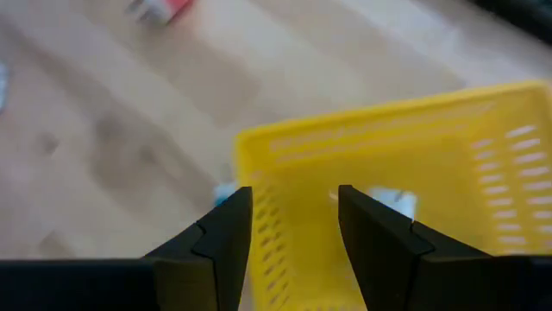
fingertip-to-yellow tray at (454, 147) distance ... 13 cm
